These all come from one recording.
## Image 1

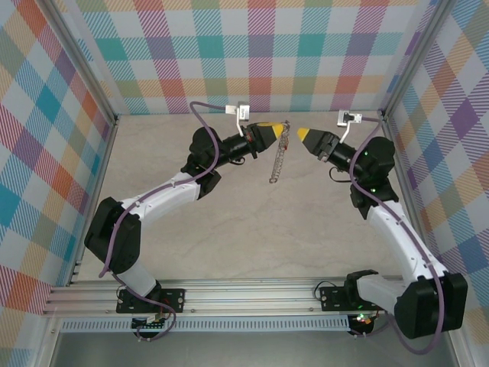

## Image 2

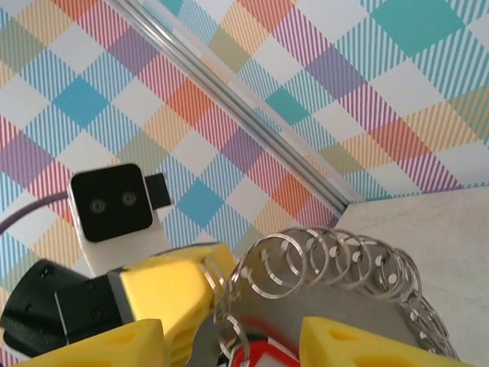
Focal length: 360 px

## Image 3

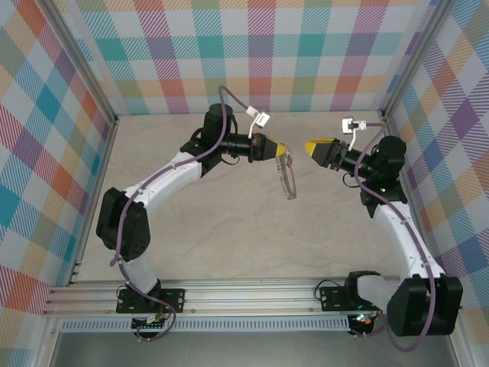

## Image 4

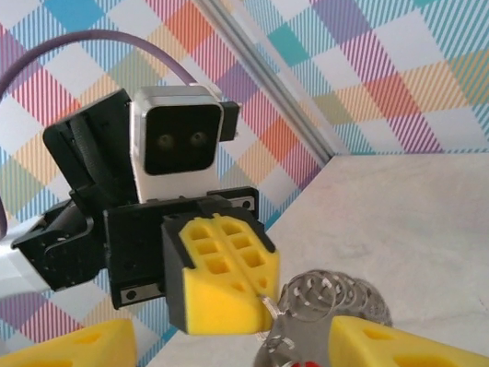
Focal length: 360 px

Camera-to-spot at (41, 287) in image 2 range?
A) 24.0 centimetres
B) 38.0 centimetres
A)

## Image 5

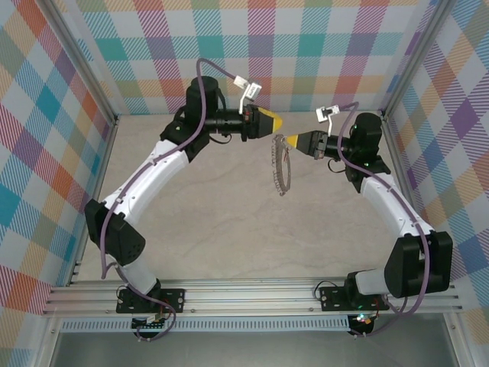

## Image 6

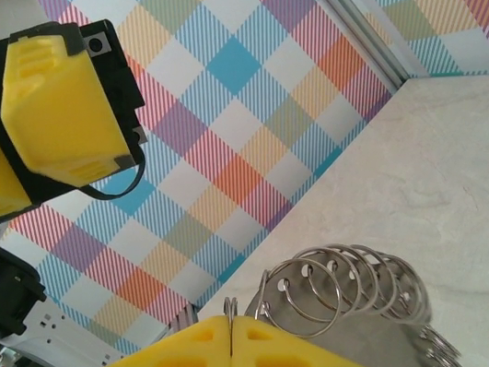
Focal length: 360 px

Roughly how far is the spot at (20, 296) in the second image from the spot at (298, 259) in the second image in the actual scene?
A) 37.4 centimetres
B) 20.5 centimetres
B)

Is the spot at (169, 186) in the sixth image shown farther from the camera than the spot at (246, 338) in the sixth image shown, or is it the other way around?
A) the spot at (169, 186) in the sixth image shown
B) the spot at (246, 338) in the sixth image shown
A)

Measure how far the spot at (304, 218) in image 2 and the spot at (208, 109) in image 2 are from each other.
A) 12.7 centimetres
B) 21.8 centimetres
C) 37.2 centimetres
C)

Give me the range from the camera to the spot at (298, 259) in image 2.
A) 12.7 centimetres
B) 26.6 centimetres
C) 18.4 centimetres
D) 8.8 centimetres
A)

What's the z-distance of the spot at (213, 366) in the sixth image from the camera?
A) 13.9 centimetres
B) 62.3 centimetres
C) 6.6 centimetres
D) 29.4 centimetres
C)

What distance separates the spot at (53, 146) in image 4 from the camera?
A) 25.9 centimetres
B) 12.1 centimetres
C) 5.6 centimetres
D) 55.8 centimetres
A)

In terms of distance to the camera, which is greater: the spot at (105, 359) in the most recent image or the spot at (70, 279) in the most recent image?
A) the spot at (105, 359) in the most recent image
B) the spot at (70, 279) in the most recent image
B)

